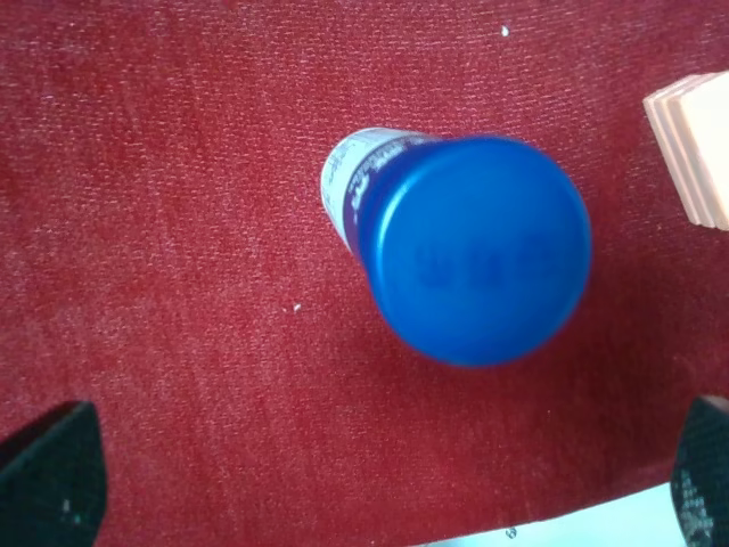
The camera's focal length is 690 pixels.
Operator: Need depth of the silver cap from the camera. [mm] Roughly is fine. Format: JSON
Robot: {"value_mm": null}
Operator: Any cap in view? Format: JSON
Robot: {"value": true}
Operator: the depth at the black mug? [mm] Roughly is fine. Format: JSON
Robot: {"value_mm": null}
